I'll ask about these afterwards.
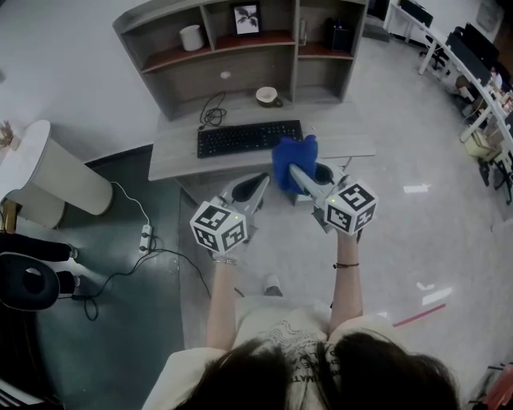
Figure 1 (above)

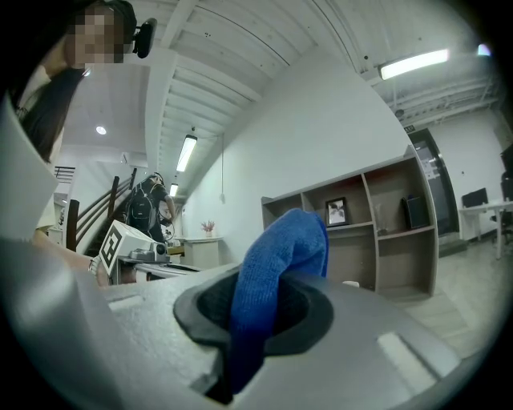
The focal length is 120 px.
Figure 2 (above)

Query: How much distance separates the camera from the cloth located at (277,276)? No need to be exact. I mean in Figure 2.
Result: about 0.08 m
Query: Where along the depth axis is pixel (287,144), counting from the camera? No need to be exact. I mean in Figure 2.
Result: about 0.96 m
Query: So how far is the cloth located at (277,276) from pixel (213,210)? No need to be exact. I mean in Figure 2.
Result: about 2.07 m
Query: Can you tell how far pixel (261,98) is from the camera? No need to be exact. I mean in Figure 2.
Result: about 1.29 m
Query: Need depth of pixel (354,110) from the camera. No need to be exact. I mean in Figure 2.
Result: about 0.54 m
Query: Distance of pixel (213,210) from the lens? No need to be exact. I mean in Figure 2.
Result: about 2.00 m
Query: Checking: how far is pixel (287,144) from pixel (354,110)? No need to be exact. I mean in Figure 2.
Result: about 0.57 m
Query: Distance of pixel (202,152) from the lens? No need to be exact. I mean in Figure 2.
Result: about 2.53 m
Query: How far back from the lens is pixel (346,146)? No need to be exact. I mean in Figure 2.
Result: about 0.60 m
